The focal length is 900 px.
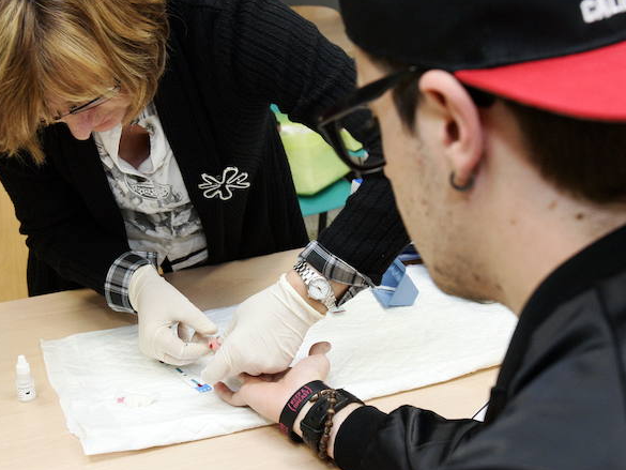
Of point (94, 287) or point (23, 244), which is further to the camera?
point (23, 244)

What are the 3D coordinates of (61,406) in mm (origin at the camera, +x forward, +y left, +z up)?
(1190, 338, -231)

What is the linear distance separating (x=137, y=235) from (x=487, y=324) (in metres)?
0.61

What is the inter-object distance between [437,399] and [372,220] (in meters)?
0.26

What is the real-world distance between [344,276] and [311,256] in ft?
0.18

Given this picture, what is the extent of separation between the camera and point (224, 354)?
4.00 feet

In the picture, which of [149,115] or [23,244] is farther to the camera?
[23,244]

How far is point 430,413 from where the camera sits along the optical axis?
1063mm

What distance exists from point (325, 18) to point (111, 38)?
3.25 metres

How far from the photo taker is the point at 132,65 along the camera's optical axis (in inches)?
46.2

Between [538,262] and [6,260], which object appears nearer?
[538,262]

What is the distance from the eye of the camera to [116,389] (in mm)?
1230

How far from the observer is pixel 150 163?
1430 mm

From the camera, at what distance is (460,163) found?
2.06 ft

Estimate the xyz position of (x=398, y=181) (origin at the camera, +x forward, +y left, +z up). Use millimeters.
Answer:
(728, -69, 43)

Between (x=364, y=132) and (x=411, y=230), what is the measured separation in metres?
0.45

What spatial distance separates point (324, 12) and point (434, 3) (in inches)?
151

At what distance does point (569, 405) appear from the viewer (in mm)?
554

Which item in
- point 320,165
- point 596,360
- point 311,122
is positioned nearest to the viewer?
point 596,360

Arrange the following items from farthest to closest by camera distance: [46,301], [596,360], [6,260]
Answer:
1. [6,260]
2. [46,301]
3. [596,360]

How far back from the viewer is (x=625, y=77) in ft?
1.87

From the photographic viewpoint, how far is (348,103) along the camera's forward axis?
2.29 ft

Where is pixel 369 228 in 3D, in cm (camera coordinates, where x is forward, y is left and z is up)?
(127, -8, 1)
